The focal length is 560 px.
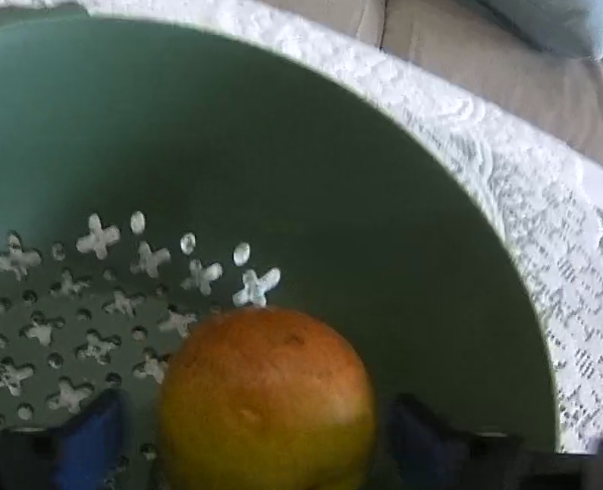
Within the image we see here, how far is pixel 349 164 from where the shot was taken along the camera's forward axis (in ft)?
0.596

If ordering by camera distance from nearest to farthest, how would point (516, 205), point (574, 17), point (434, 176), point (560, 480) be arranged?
point (560, 480)
point (434, 176)
point (516, 205)
point (574, 17)

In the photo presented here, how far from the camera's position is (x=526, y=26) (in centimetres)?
49.7

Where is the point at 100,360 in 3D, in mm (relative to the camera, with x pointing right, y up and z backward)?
(-67, -39, -180)

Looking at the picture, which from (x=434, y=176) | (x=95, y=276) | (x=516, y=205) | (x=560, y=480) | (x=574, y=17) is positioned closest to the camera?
(x=560, y=480)

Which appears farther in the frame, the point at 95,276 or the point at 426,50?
the point at 426,50

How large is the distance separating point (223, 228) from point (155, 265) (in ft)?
0.095

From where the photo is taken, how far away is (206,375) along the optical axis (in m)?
0.117

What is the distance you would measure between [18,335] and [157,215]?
0.068 meters

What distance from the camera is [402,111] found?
34.7 centimetres

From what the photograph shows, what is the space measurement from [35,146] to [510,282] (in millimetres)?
152

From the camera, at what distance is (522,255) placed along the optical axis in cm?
30.2

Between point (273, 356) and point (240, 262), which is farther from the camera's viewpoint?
point (240, 262)

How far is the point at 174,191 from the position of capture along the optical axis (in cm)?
20.1

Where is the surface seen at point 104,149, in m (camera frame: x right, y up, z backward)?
(-0.066, 0.033, -0.183)

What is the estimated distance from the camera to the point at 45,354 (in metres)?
0.171

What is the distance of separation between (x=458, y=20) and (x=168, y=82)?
0.424 m

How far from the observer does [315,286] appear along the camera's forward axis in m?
0.202

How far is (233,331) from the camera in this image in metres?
0.124

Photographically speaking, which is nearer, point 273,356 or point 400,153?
point 273,356

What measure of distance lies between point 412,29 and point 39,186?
0.404 m

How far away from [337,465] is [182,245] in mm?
120

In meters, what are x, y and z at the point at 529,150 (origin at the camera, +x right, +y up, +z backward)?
(0.165, 0.069, -0.385)
